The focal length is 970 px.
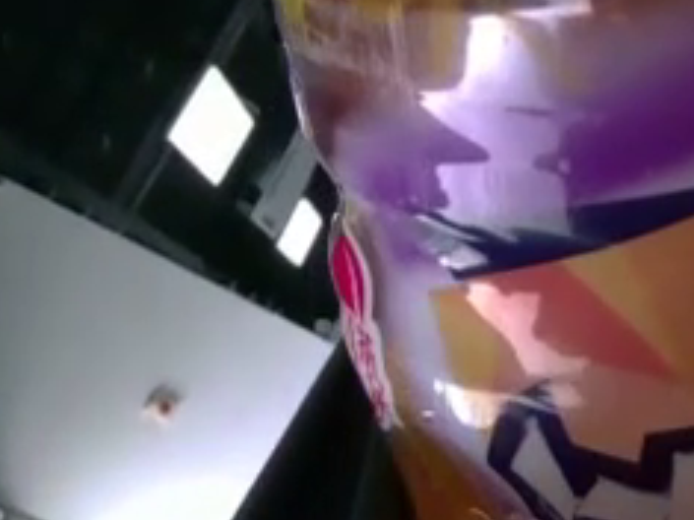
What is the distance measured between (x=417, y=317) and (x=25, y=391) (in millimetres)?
3970

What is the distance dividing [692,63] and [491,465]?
0.037 metres

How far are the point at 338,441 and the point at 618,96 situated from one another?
0.051 meters

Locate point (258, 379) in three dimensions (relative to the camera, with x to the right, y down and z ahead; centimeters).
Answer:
(-32.3, 45.9, 376.8)

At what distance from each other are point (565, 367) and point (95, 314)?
3879 mm

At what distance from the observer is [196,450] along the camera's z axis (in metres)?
3.769

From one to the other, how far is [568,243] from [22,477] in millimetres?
3972

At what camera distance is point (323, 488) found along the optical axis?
93 millimetres

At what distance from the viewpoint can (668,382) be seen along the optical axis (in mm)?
68

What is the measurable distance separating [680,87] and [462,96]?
0.56 inches

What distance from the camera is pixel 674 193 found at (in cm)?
6.2

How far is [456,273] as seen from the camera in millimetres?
71

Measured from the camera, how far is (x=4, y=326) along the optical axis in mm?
3837

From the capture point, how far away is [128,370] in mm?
3842

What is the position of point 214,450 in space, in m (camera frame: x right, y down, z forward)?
(-0.488, 0.724, 3.766)

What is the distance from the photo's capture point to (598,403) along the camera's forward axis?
0.071 meters

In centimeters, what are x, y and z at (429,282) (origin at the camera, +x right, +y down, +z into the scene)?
(0.6, 0.2, 7.3)

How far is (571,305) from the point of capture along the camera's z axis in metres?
0.068
